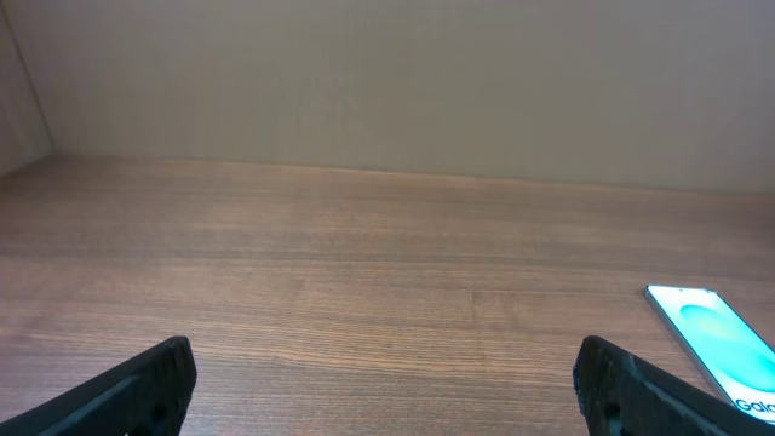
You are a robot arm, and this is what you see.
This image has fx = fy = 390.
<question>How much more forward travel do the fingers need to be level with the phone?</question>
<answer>About 17 cm along the axis.</answer>
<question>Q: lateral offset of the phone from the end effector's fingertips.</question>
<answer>About 28 cm to the right, I think.</answer>
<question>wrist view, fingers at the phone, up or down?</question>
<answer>The answer is down.</answer>
